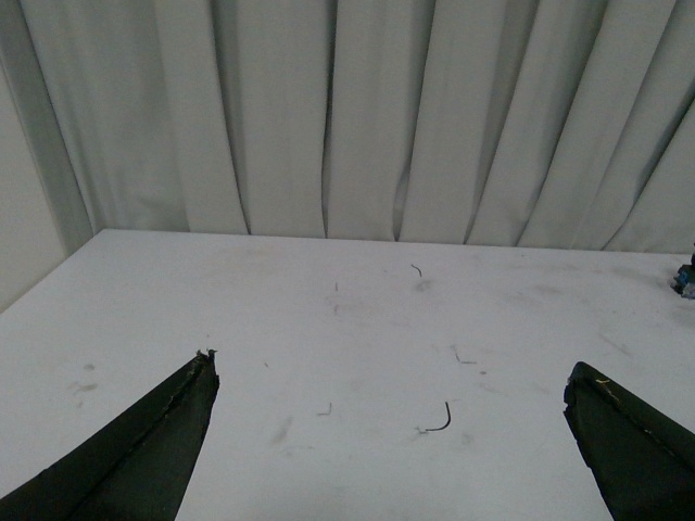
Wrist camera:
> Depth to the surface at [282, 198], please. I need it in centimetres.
65.0 centimetres.
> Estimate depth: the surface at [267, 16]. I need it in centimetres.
49.9 centimetres.
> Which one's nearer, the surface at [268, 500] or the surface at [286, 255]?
The surface at [268, 500].
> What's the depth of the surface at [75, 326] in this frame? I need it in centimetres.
49.8 centimetres.
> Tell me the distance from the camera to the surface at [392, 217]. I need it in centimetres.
67.3 centimetres.
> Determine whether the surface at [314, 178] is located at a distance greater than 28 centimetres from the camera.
Yep.
